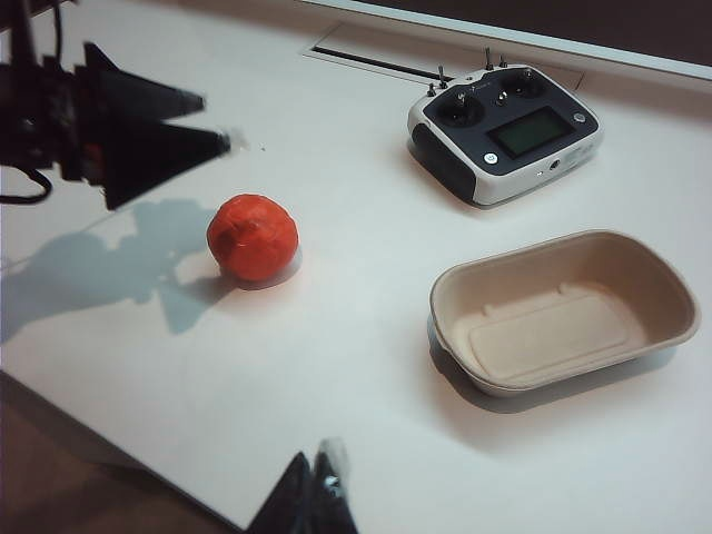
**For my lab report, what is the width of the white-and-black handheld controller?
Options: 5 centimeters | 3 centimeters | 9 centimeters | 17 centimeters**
17 centimeters

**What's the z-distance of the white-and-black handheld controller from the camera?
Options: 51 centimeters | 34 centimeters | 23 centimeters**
51 centimeters

